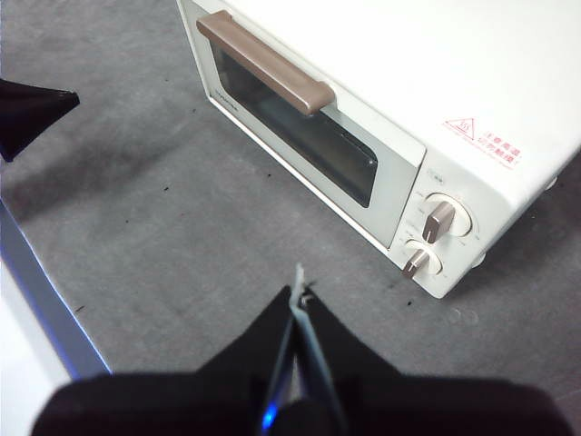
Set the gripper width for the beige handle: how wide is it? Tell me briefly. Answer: Just about 23 mm.
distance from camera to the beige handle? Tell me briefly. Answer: The depth is 283 mm.
